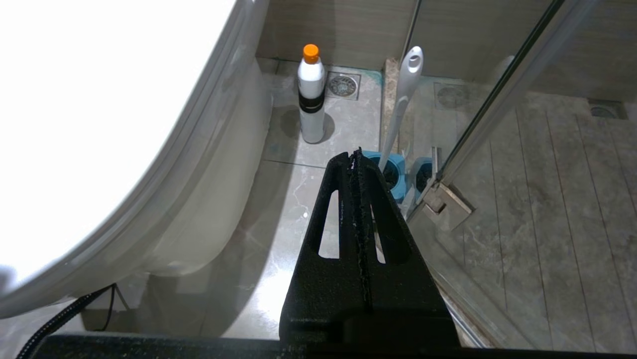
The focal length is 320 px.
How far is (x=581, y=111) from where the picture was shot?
241mm

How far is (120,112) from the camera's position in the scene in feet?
1.121

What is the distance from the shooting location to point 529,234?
1.140ft

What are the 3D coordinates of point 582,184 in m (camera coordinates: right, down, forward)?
(0.227, 0.006, 0.270)

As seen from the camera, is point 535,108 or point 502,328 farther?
point 502,328

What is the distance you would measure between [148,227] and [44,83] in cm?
20.3

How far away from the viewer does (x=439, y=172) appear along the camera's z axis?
16.25 inches

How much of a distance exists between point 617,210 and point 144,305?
769 mm

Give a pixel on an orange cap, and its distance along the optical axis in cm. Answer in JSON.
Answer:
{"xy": [311, 54], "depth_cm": 62.3}

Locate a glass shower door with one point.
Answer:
[497, 99]

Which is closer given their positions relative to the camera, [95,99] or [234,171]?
[95,99]

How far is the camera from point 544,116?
0.266 meters

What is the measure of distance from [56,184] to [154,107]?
11.6 cm

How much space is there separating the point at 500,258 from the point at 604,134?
0.221 metres

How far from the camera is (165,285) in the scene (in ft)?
2.243

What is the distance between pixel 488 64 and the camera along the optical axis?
32.0 cm

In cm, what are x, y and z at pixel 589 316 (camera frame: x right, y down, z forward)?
(30.1, 15.3, 34.8)

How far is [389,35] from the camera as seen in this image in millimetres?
837

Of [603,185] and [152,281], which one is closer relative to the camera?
[603,185]
